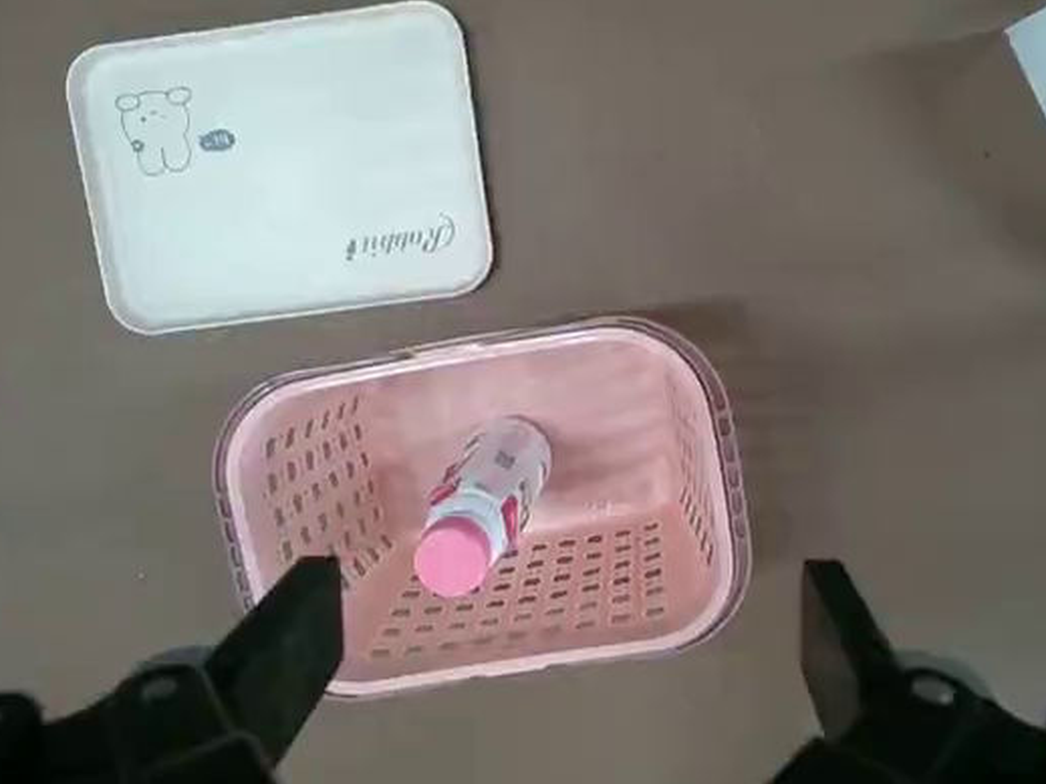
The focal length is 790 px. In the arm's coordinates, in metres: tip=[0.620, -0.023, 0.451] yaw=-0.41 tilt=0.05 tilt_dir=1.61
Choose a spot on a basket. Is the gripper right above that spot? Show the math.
Basket: pixel (720, 430)
Where the gripper would land: (630, 334)
Error right in the picture ≈ 0.054 m
Error up in the picture ≈ -0.036 m
Picture right, in the arm's axes = (cos(yaw), sin(yaw)) = (cos(-0.41), sin(-0.41)) = (0.917, -0.399)
Picture up, in the arm's axes = (-sin(yaw), cos(yaw)) = (0.399, 0.917)
Move = error right × picture right + error up × picture up = 0.054 × (0.917, -0.399) + (-0.036) × (0.399, 0.917) = (0.035, -0.055) m
New position = tip + move = (0.620, -0.023) + (0.035, -0.055) = (0.655, -0.078) m
Length of the move = √(0.035² + (-0.055)²) = 0.065 m
Lined up (within 0.02 m)? 0.065 ≥ 0.02, so no
